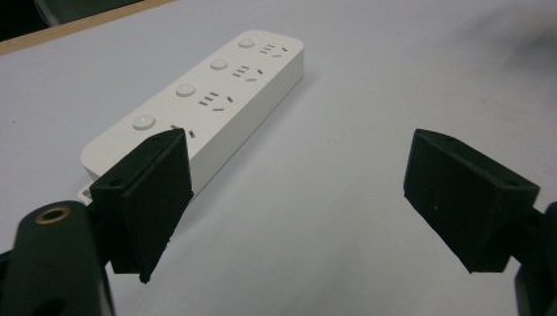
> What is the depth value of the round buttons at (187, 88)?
21 centimetres
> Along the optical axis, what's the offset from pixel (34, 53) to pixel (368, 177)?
-13 centimetres
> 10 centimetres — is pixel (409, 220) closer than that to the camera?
Nope
